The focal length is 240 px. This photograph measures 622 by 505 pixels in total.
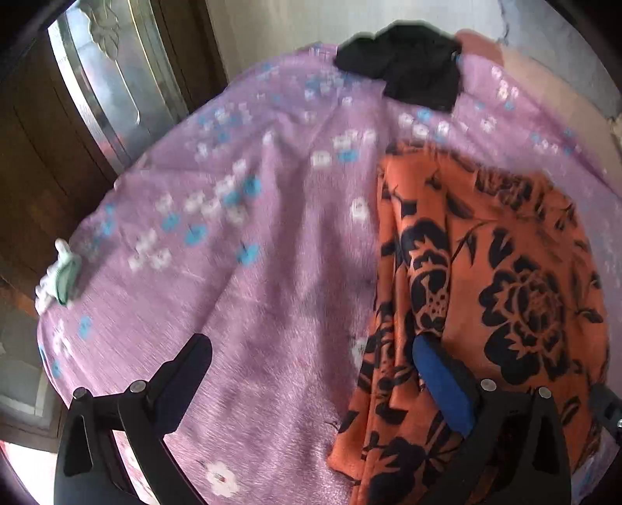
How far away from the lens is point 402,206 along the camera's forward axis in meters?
0.129

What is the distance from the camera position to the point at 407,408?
90mm

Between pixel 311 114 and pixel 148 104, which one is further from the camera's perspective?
pixel 148 104

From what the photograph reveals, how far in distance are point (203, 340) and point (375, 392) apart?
8.5 centimetres

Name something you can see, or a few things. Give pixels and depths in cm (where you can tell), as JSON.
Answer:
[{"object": "bare bedsheet", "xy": [240, 272], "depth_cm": 16.5}, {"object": "crumpled black garment", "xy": [408, 67]}]

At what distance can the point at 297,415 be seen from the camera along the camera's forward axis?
0.113 metres

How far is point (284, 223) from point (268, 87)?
38.5 centimetres

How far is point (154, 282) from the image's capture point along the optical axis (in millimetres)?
167

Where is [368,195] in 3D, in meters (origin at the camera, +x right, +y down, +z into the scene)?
(0.051, -0.062, 0.196)

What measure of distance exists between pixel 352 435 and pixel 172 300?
0.494 ft

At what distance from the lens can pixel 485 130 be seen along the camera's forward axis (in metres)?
0.264

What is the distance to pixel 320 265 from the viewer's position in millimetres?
162

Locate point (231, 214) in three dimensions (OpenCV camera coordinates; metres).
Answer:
(-0.069, -0.045, 0.197)

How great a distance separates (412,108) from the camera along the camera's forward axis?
291mm

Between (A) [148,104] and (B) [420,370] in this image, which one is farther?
(A) [148,104]

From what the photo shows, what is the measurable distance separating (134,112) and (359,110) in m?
0.695

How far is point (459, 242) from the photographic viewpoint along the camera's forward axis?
0.362 ft

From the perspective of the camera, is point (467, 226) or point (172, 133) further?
point (172, 133)
